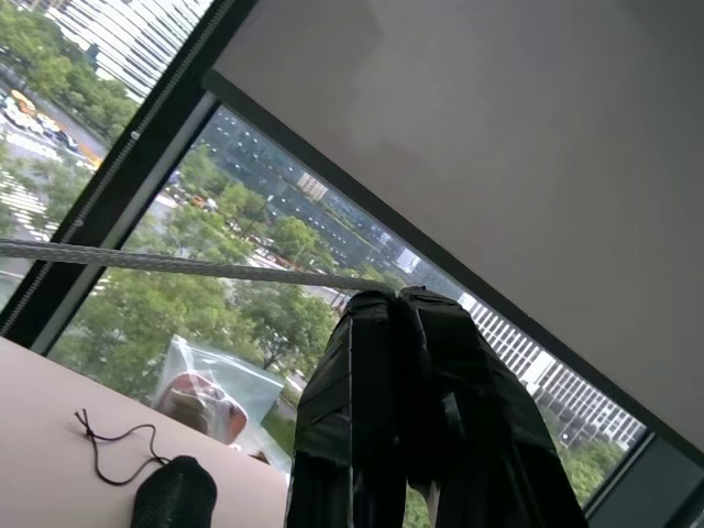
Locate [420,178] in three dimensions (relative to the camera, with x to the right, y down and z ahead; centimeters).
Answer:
(13.5, -15.5, 78.7)

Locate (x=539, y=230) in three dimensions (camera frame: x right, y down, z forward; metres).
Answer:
(0.373, -0.065, 0.835)

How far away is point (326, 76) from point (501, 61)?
0.310 meters

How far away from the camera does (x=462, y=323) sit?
73 millimetres

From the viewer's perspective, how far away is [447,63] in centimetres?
74.7

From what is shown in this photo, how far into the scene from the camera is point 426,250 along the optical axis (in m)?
0.828

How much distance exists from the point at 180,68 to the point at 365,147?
0.347 m

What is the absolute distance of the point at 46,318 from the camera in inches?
28.39

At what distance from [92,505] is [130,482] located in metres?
0.053

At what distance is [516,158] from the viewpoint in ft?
2.621

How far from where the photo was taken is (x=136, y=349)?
3.042ft

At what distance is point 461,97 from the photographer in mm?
763

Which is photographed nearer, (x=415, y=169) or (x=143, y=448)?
(x=143, y=448)

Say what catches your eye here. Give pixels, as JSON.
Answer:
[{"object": "cord", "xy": [176, 264]}]

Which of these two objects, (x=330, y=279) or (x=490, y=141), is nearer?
(x=330, y=279)

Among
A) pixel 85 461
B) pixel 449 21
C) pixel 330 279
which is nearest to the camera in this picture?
pixel 330 279

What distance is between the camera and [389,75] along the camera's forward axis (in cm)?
74.0

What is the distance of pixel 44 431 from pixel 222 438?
435mm
